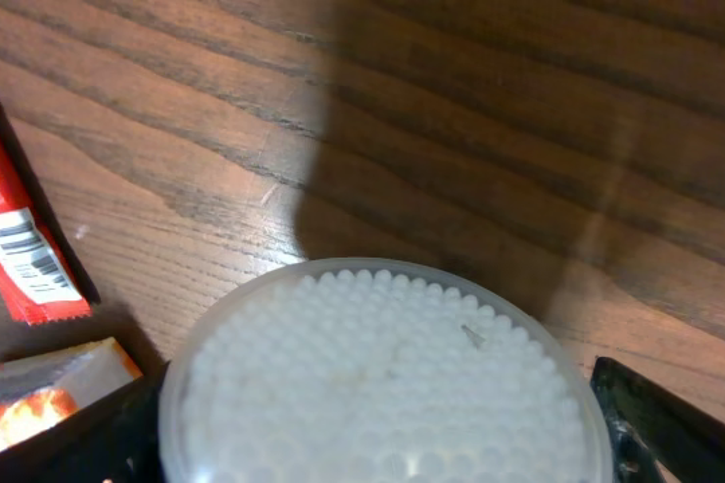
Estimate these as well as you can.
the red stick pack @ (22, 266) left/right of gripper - left
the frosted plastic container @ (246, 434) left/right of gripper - left
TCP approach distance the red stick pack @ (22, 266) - 0.044 metres
